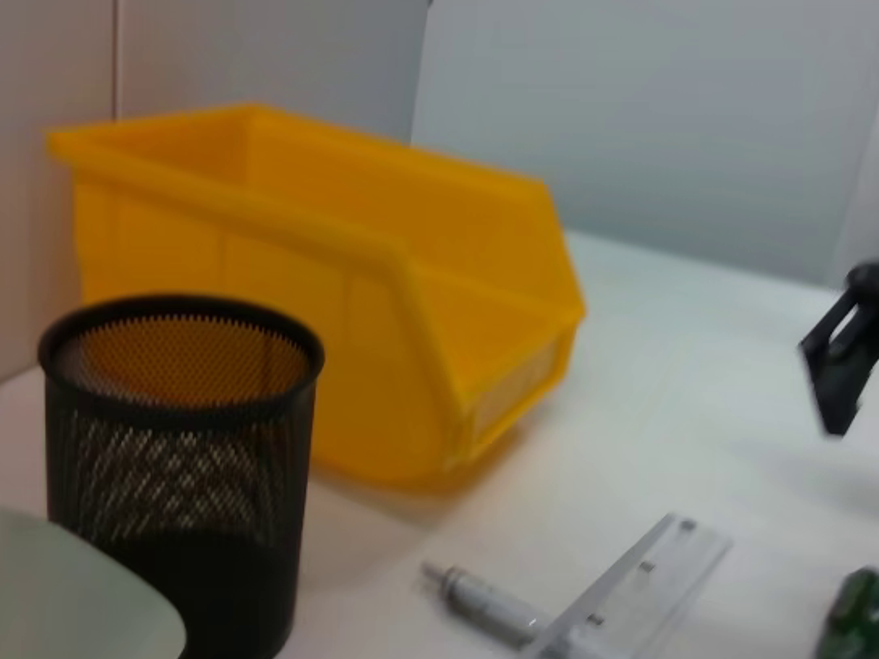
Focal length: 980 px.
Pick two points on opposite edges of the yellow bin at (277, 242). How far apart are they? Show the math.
Physical size: about 23.9 cm
Edge pixels: (77, 230), (568, 361)
Size in pixels = sqrt((568 - 77)^2 + (361 - 230)^2) = 508 px
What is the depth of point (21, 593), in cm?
27.6
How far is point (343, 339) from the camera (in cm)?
40.2
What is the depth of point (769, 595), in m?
0.403
